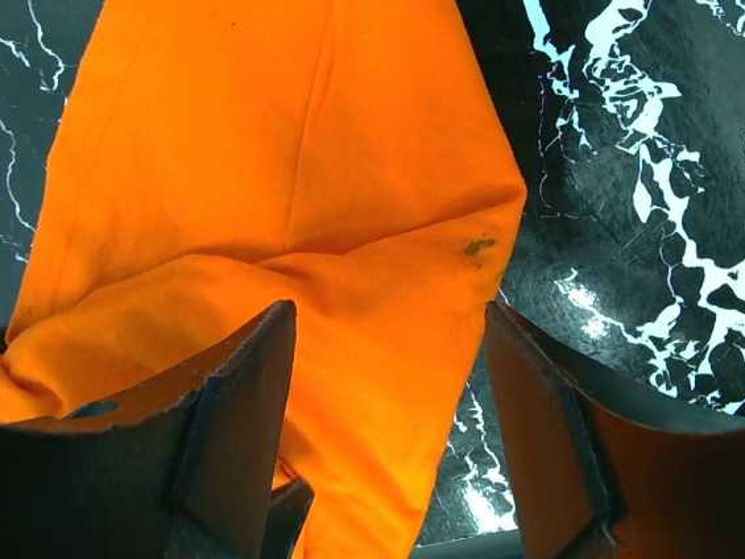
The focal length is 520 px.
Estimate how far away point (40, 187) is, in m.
0.25
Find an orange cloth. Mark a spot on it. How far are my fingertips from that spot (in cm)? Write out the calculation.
Where the fingertips would meet: pixel (388, 315), depth ≈ 14.9 cm
Orange cloth: pixel (278, 133), depth ≈ 22.0 cm
Ahead = object depth - fingertip depth = 22.0 - 14.9 = 7.1 cm
Right of the fingertips ≈ -4.7 cm
Down from the fingertips ≈ -6.8 cm
Straight-line distance = sqrt(ahead^2 + right^2 + down^2) = sqrt(7.1^2 + (-4.7)^2 + (-6.8)^2) = 10.9 cm
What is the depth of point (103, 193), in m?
0.24
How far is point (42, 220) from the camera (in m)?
0.26
